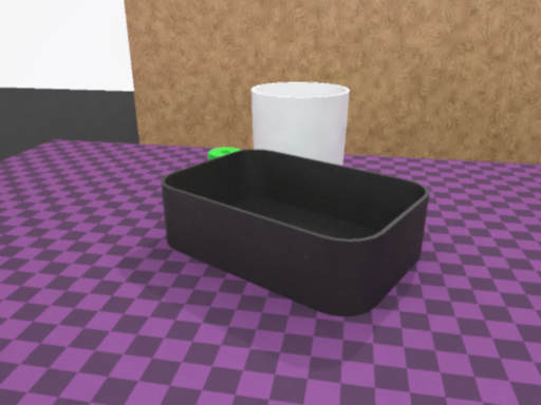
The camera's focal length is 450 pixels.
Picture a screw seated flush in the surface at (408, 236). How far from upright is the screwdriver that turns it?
Approx. 90°.
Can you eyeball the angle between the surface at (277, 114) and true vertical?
Approx. 1°.
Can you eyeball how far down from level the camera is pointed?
Approx. 23°.
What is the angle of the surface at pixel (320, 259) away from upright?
Approx. 0°.
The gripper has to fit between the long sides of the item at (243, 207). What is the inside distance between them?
Approx. 11.1 cm.
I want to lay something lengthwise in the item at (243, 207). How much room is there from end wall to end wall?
Approx. 16.4 cm.
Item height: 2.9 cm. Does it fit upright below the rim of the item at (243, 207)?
Yes.
